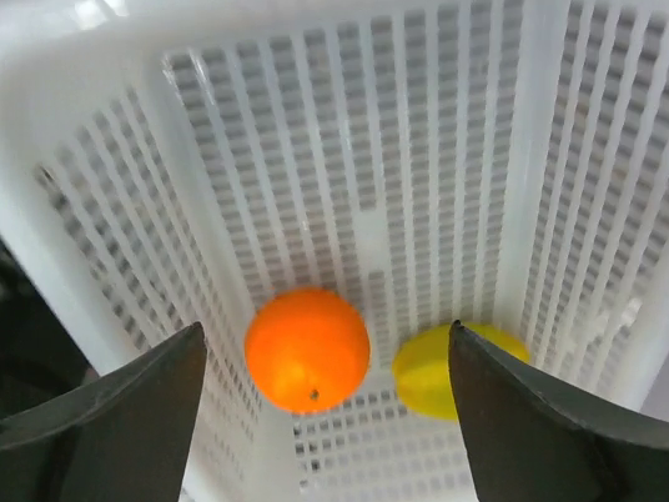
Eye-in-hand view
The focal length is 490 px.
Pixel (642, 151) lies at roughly 0.227 meters from the camera.
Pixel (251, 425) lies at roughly 0.345 meters from the camera.
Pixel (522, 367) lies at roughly 0.106 meters from the camera.
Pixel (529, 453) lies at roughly 0.087 meters from the camera.
